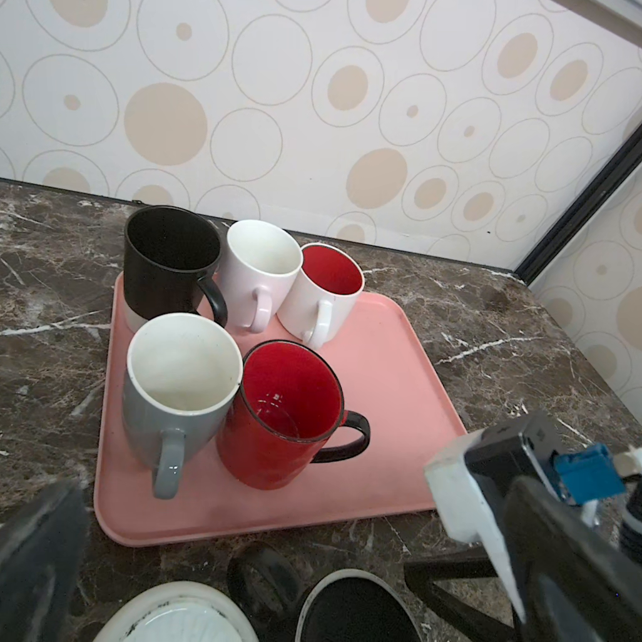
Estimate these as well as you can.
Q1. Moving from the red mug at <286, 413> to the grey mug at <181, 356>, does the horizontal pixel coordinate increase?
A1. no

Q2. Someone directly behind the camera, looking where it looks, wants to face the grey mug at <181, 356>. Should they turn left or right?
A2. left

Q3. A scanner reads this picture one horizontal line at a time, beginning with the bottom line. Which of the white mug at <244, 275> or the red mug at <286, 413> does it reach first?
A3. the red mug

